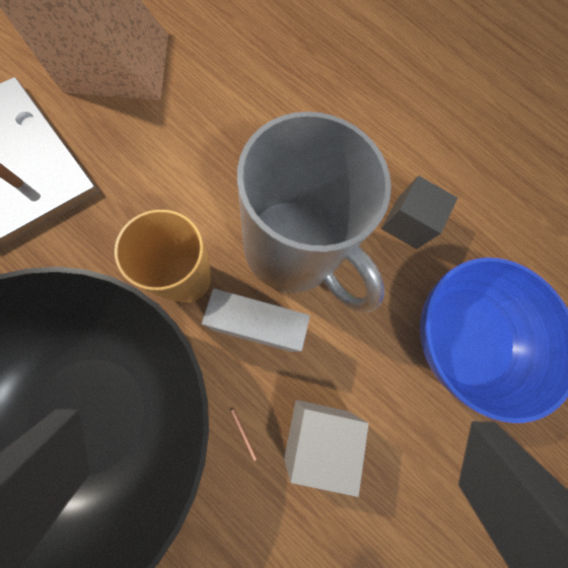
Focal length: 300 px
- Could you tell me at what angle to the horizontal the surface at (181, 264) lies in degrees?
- 1 deg.
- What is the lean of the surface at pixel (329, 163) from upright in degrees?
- 0 deg.
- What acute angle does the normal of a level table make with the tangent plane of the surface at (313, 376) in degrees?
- 90 deg.
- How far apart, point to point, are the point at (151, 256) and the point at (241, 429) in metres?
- 0.140 m.
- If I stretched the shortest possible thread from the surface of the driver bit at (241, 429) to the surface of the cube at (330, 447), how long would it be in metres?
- 0.019 m.
